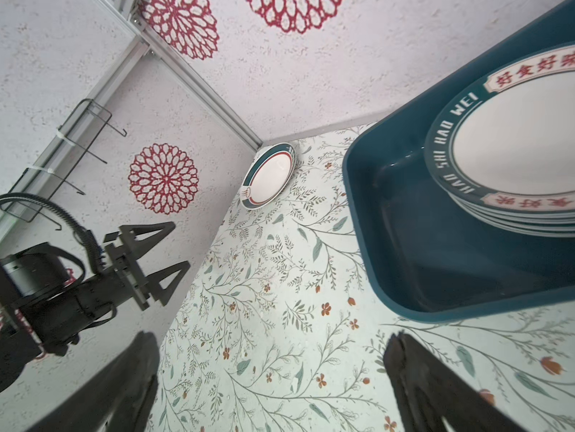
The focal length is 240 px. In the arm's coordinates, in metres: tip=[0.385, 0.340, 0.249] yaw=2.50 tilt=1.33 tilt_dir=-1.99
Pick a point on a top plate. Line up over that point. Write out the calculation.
Top plate: pixel (525, 149)
Spot straight below the gripper: (442, 409)
Error right in the picture ≈ 0.165 m
Error up in the picture ≈ 0.170 m
Picture right, in the arm's axes = (cos(yaw), sin(yaw)) = (cos(2.50), sin(2.50)) = (-0.801, 0.598)
Picture up, in the arm's axes = (-sin(yaw), cos(yaw)) = (-0.598, -0.801)
Move = error right × picture right + error up × picture up = 0.165 × (-0.801, 0.598) + 0.170 × (-0.598, -0.801) = (-0.234, -0.038) m
Goal = tip + move = (0.385, 0.340) + (-0.234, -0.038) = (0.151, 0.302) m
Distance to move = √((-0.234)² + (-0.038)²) = 0.237 m
Lined up before the move (within 0.02 m)? 0.237 ≥ 0.02, so no
